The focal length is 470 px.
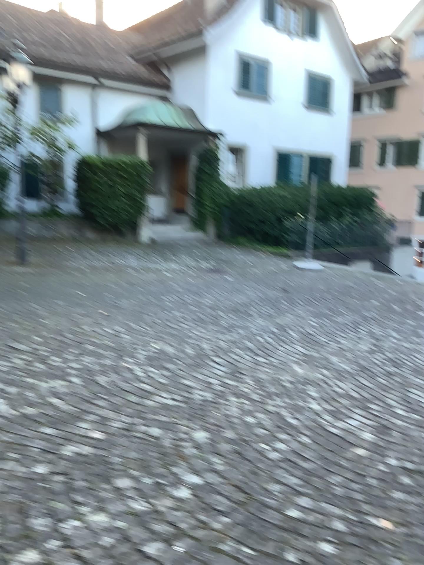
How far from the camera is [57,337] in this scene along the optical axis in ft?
14.4

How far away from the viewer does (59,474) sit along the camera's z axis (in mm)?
2242

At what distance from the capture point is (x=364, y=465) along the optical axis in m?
2.60

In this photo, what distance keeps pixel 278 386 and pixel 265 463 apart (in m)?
1.24

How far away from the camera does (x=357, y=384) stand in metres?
3.91

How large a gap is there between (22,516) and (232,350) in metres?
2.80

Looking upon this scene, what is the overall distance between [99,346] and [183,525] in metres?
2.49

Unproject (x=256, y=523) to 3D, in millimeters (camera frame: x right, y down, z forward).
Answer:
(193, 1060, 2018)

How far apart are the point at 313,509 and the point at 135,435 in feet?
3.51

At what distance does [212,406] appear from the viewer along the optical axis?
10.5 ft

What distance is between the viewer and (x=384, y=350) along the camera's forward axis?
4.90 m

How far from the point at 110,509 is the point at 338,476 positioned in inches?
46.5

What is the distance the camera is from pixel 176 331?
5.00m

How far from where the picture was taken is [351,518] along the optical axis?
6.93 feet

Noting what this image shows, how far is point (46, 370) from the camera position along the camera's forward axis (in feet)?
11.7

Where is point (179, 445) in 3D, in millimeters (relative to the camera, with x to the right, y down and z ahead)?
(-180, 946, 2621)

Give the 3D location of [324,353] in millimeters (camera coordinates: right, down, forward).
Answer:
(1142, 774, 4734)

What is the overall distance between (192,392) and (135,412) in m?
0.55
